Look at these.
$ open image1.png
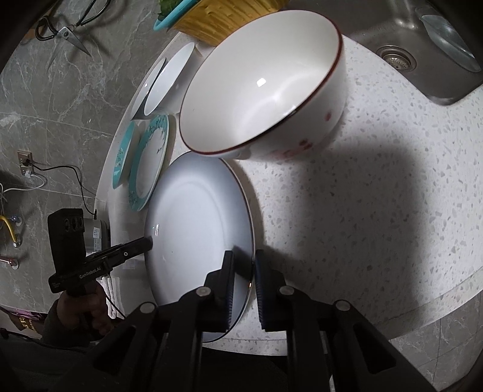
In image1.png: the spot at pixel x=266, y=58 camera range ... 114 mm.
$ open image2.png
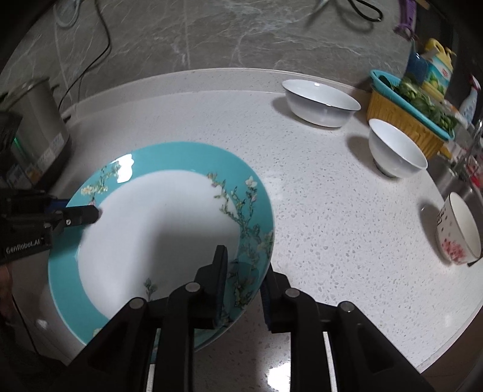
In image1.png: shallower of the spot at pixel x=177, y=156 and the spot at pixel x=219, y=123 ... The spot at pixel x=219, y=123.
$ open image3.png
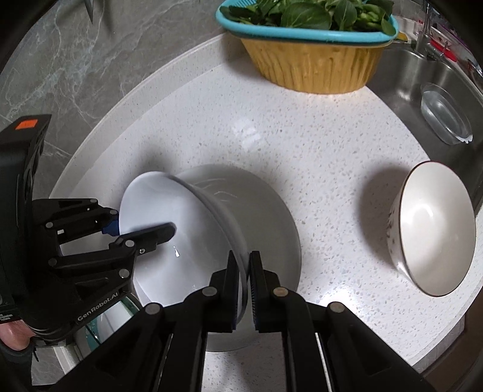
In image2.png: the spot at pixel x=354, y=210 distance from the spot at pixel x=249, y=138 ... 183 mm.
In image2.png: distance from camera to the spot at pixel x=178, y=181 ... 183 mm.
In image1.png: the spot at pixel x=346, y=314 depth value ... 59 mm.
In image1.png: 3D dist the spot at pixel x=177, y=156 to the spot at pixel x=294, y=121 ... 227 mm.
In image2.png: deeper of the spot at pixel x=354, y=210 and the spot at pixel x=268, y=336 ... The spot at pixel x=354, y=210.
